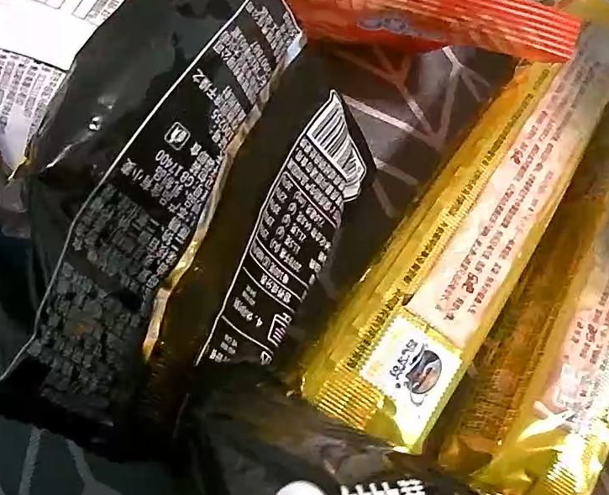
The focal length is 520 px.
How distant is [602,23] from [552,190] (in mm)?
87

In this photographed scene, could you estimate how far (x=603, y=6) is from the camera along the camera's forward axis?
0.512 feet

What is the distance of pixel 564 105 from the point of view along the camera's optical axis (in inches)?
5.02

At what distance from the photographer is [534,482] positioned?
0.304ft

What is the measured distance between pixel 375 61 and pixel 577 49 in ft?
0.215

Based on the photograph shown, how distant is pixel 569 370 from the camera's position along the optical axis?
0.101 meters

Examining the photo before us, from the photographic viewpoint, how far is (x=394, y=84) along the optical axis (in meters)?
0.164

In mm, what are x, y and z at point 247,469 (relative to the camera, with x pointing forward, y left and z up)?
(67, 9, -30)

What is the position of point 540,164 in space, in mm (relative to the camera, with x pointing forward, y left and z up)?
(118, -57, 23)

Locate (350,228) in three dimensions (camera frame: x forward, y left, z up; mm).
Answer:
(141, -12, 5)

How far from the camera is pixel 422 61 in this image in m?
0.170

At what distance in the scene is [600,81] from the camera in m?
0.136

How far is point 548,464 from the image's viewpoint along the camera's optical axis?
9.4 cm

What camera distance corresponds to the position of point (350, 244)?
0.139 meters
